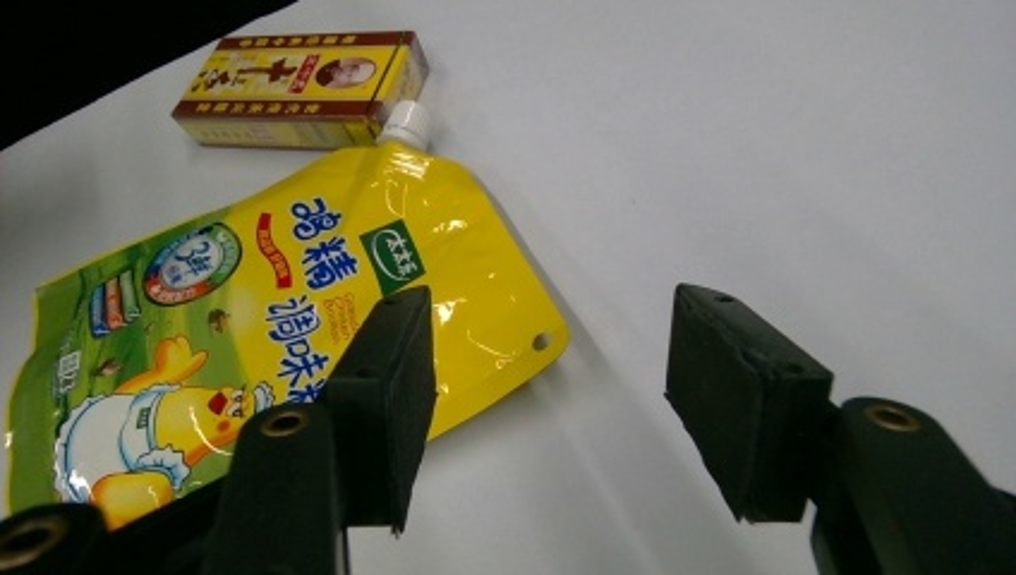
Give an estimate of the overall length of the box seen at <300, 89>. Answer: Around 12.4 centimeters.
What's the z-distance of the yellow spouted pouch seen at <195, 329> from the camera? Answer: Around 19.9 centimeters.
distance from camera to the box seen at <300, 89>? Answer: Around 25.1 centimeters.
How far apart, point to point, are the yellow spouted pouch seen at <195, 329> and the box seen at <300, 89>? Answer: Around 12.4 centimeters.
